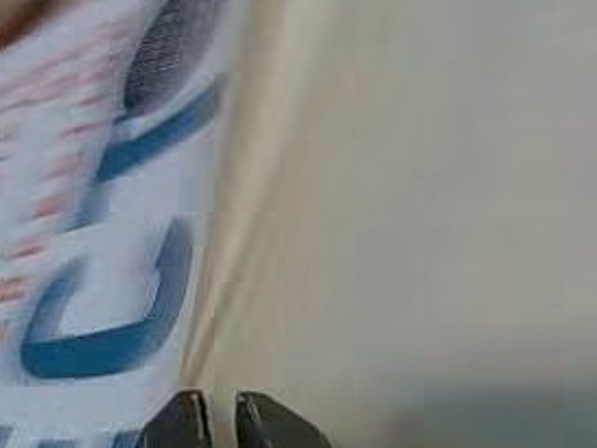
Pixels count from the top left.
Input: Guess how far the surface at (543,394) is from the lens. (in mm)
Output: The surface at (543,394) sits about 113 mm away.
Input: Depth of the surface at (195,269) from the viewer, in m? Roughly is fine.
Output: Depth: 0.13 m.
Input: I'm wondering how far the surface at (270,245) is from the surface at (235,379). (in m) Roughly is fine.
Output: approx 0.02 m
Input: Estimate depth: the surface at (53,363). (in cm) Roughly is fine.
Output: That's 13 cm.
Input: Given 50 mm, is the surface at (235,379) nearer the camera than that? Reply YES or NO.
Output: NO
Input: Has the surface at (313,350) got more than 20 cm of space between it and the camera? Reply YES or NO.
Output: NO
